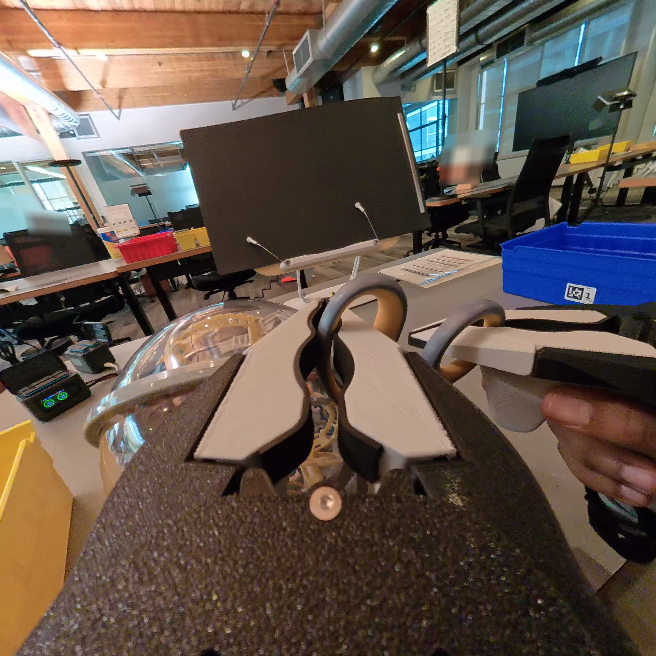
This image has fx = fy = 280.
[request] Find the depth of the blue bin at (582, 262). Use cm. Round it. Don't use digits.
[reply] forty-four centimetres
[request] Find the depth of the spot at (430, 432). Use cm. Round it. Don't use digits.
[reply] seven centimetres
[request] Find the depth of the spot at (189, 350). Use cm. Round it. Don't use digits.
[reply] fifteen centimetres
